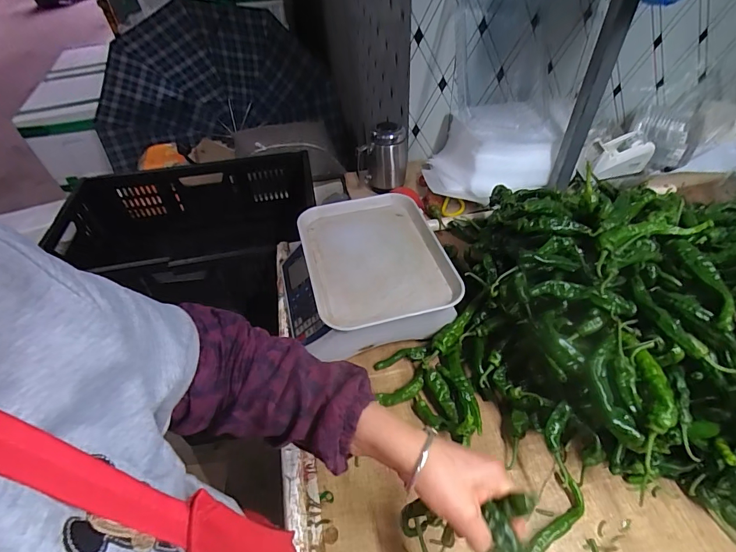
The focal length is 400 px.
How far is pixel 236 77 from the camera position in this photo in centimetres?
195.0

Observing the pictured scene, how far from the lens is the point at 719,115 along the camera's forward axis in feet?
3.155

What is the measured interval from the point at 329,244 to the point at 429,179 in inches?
14.62

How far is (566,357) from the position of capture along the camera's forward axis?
476mm

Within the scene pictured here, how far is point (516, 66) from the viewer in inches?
34.71

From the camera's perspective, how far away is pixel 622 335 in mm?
475

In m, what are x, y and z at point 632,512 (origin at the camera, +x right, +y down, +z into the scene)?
(0.316, 0.282, 0.479)

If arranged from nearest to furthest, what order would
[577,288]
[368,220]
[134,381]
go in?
[134,381], [577,288], [368,220]

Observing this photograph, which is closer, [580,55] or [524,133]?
[524,133]

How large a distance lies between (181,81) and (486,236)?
1.909 m

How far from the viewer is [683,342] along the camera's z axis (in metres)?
0.429

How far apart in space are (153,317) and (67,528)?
153 millimetres

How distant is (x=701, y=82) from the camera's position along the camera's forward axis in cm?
104.0

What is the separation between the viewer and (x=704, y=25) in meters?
0.933

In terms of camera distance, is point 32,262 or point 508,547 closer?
point 32,262

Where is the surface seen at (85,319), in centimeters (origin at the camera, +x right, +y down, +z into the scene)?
(-14.7, 2.3, 20.9)

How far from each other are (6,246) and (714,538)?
27.59 inches

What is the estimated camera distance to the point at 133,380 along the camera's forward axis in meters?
0.226

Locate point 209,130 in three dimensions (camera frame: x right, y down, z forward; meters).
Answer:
(-0.804, -0.739, 2.040)

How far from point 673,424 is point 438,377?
267 mm

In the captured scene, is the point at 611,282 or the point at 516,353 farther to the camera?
the point at 516,353

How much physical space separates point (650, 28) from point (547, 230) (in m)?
0.698

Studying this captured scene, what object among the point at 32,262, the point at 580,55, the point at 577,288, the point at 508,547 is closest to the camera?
the point at 32,262
